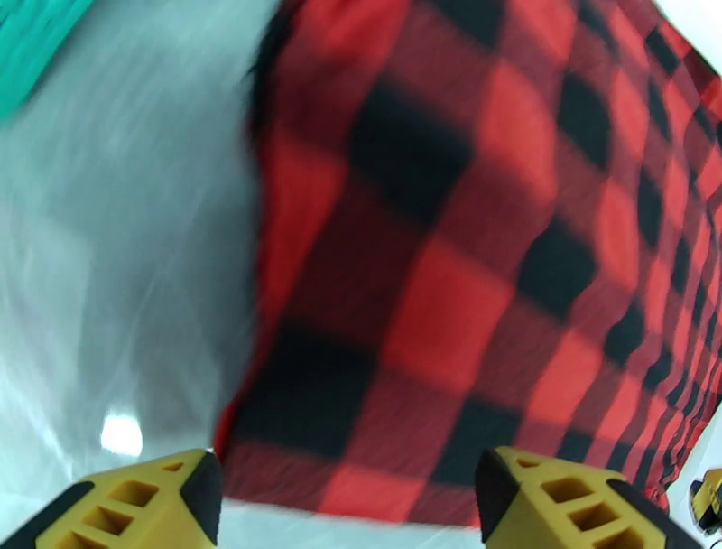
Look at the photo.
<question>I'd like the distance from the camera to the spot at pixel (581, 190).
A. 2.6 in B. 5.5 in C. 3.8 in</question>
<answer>B. 5.5 in</answer>
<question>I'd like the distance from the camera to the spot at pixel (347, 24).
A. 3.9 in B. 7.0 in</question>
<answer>A. 3.9 in</answer>
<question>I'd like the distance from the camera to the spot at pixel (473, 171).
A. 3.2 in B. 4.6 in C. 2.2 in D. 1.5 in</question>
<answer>B. 4.6 in</answer>
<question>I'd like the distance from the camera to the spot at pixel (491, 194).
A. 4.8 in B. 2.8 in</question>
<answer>A. 4.8 in</answer>
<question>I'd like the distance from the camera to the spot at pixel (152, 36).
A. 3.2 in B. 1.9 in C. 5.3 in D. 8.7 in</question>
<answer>A. 3.2 in</answer>
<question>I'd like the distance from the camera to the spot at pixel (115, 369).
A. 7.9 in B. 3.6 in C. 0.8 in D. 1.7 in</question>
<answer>B. 3.6 in</answer>
